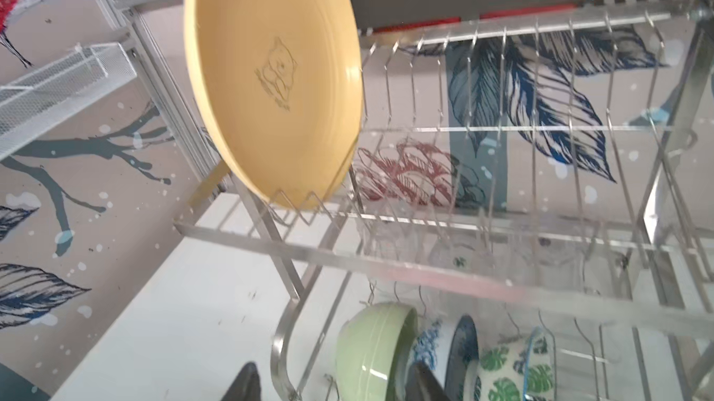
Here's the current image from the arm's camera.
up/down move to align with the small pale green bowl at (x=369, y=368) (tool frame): down 19 cm
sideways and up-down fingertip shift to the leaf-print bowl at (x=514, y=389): right 13 cm and down 16 cm
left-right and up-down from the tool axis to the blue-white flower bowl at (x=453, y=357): right 10 cm and down 17 cm
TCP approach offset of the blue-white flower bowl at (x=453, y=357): 13 cm
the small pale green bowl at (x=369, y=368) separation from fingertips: 24 cm
